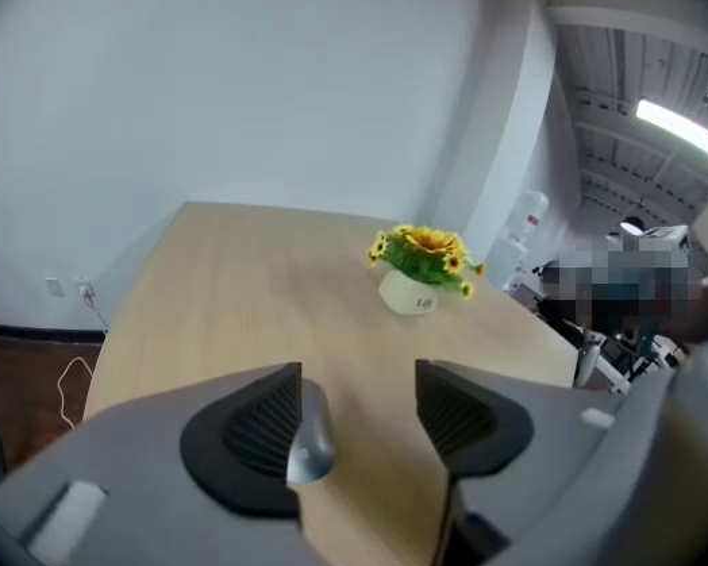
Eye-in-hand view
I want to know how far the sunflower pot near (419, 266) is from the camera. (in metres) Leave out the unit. 0.366
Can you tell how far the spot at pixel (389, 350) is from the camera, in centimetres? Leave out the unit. 31.8
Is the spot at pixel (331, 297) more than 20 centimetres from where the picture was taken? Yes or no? yes
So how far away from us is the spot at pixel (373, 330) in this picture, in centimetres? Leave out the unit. 34.6
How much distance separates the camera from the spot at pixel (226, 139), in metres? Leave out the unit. 0.534
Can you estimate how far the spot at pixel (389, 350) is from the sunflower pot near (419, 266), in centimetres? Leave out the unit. 15.9
